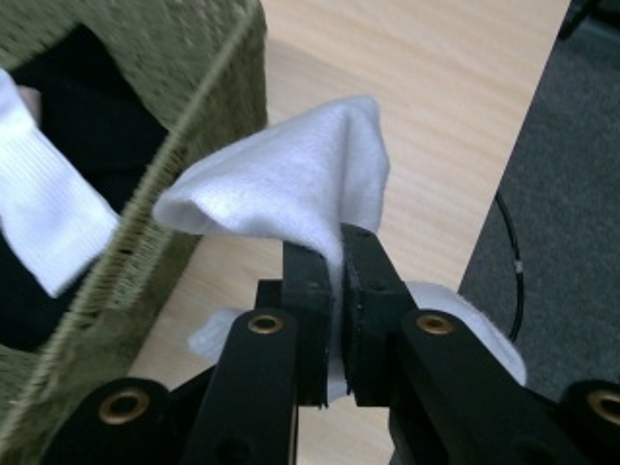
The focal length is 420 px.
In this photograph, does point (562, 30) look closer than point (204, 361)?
No

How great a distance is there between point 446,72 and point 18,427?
1.156 feet

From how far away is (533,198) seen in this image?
0.999 meters

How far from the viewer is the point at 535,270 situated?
3.174ft

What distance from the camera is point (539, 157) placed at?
1018 mm

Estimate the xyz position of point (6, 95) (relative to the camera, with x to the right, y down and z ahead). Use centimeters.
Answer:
(-20.0, -9.0, 26.7)

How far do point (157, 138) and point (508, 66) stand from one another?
10.95 inches

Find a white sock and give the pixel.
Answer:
[297,185]

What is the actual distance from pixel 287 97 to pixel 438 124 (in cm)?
11.8

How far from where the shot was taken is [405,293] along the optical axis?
0.258 feet

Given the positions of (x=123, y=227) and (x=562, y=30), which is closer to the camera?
(x=123, y=227)

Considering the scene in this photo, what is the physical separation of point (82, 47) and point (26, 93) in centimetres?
5.7

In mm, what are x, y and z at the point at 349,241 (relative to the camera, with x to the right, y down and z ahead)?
(10, 2, 103)

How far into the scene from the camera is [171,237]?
0.232 m

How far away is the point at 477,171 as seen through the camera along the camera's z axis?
32.2cm

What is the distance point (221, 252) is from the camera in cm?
30.0

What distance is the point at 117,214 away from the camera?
0.947 feet

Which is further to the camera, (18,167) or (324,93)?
(324,93)
